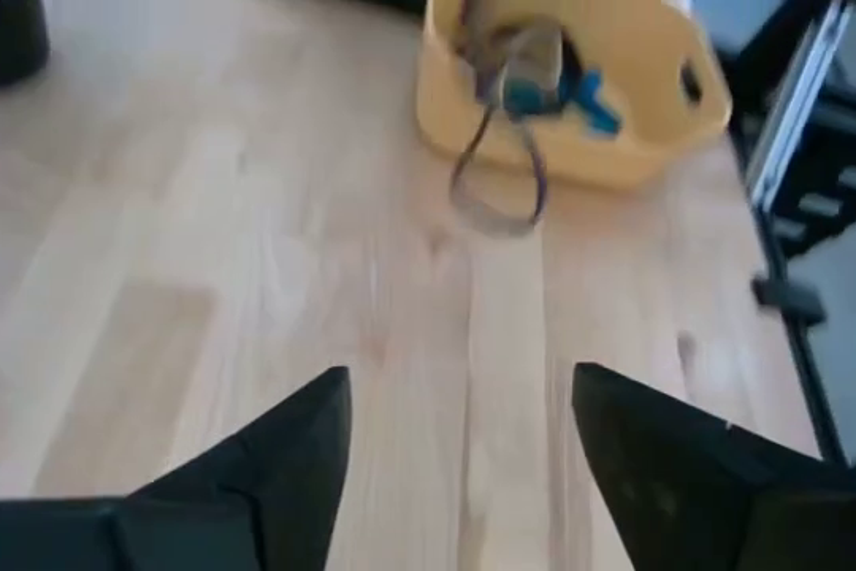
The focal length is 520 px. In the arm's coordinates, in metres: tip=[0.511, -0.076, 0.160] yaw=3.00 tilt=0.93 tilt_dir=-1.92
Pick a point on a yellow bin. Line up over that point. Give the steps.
Yellow bin: pixel (638, 40)
Where the gripper would land: (345, 505)
Offset right in the picture: about 0.196 m
Offset up in the picture: about 0.333 m
Picture right, in the arm's axes = (cos(yaw), sin(yaw)) = (cos(3.00), sin(3.00)) = (-0.990, 0.141)
Picture up, in the arm's axes = (-sin(yaw), cos(yaw)) = (-0.141, -0.990)
Move = offset right * picture right + offset up * picture up = 0.196 * (-0.990, 0.141) + 0.333 * (-0.141, -0.990) = (-0.241, -0.302) m
Goal = tip + move = (0.511, -0.076) + (-0.241, -0.302) = (0.270, -0.378) m
Length of the move = sqrt((-0.241)^2 + (-0.302)^2) = 0.386 m
Lined up before moving (within 0.02 m)? 0.386 >= 0.02, so no
